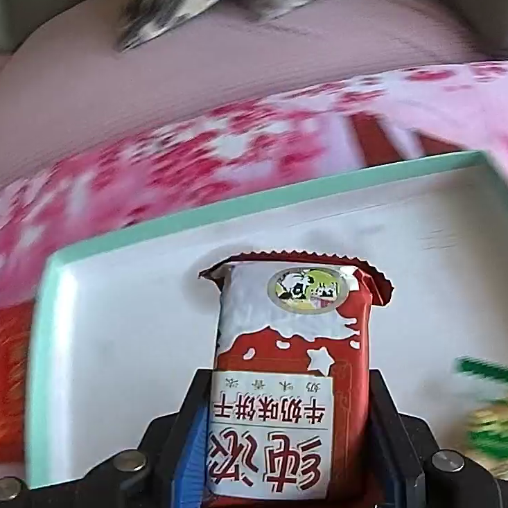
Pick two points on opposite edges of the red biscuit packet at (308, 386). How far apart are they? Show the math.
Physical size ≈ 3.9 cm
Edges: (213, 382), (367, 389)
Size in pixels = √((367 - 213)² + (389 - 382)²) = 154 px
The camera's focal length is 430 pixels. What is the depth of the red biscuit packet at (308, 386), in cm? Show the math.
Depth = focal length × physical size / size in pixels = 430 × 3.9 / 154 = 10.9 cm
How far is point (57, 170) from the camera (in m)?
0.351
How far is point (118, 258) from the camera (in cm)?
26.2
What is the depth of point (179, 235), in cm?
26.0
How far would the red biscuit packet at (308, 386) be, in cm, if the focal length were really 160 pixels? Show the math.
Depth = focal length × physical size / size in pixels = 160 × 3.9 / 154 = 4.1 cm
